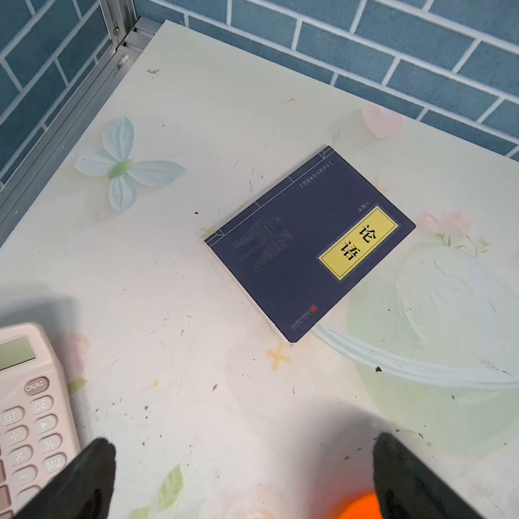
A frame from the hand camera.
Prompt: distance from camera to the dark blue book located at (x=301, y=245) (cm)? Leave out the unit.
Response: 31

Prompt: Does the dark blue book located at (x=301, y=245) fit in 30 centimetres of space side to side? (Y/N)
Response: Y.

